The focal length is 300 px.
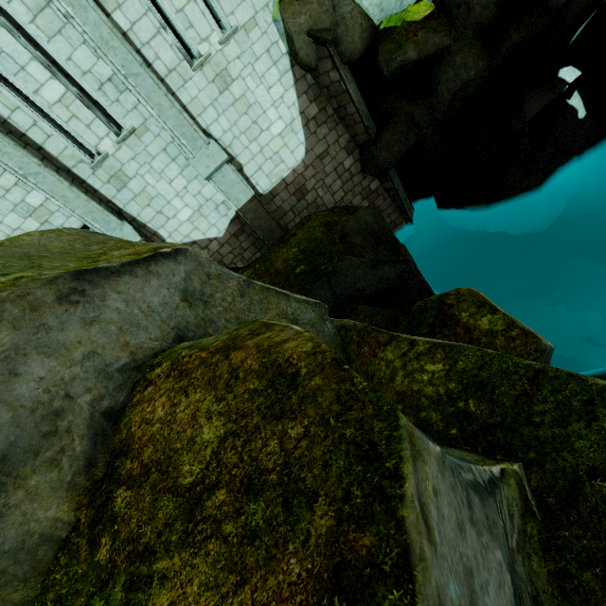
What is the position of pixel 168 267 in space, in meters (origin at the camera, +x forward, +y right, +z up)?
(2.56, -1.14, 0.30)

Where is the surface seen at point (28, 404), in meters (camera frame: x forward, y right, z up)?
(1.53, -1.38, -0.51)

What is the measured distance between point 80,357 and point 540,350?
531 cm

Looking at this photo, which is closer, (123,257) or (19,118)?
(123,257)

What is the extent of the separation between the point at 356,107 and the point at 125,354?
31.4 feet

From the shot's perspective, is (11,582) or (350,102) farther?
(350,102)

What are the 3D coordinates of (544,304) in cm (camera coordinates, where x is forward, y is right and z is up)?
(1035, 827, -5)

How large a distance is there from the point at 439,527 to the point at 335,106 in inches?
408

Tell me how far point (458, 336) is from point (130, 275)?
179 inches

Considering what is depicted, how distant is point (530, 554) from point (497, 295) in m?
11.6

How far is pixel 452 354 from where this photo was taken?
2645mm

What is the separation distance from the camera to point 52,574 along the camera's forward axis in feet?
4.36

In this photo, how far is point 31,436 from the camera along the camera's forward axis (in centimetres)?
150

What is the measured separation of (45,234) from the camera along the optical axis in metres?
3.19

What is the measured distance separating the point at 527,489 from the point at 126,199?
970cm

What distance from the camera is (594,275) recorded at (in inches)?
389

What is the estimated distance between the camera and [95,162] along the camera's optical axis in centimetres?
744

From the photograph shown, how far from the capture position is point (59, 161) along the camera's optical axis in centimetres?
718

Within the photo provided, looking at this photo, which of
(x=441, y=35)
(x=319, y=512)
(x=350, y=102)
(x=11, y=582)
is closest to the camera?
(x=319, y=512)

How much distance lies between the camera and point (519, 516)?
179 cm

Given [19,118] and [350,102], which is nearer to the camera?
[19,118]

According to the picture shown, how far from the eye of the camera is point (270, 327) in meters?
1.84

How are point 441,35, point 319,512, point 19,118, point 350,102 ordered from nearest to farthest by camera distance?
point 319,512 < point 19,118 < point 441,35 < point 350,102
